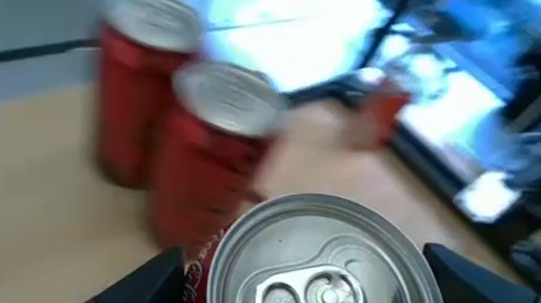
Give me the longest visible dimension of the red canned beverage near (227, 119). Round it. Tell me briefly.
That's around 0.12 m.
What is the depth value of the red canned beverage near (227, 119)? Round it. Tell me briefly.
Roughly 0.20 m from the viewpoint.
